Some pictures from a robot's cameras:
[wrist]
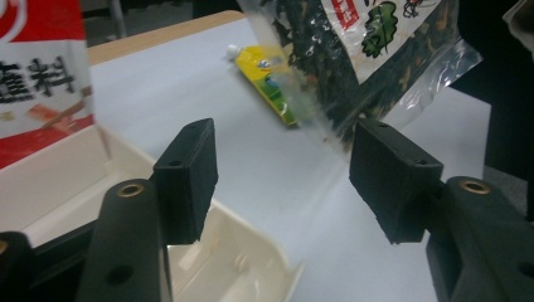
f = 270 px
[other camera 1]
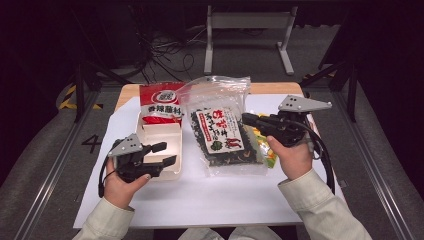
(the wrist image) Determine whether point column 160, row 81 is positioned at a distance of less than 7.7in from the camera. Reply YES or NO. NO
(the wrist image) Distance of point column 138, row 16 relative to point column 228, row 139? about 89.4in
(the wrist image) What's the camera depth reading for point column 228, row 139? about 12.4in
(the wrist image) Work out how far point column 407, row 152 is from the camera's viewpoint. about 3.2in
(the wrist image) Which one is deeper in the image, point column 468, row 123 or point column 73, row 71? point column 468, row 123
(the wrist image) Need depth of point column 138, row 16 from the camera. about 82.7in
